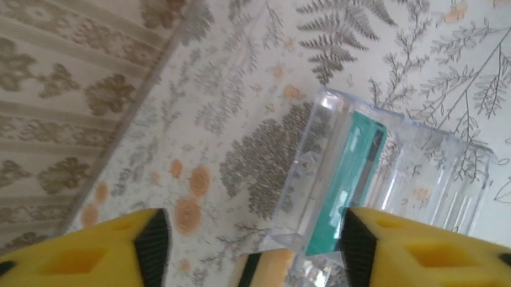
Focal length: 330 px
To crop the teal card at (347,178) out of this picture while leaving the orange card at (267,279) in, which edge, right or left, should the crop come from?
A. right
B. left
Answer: A
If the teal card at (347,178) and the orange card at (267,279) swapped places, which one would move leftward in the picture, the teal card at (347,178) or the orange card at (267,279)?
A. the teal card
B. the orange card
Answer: A
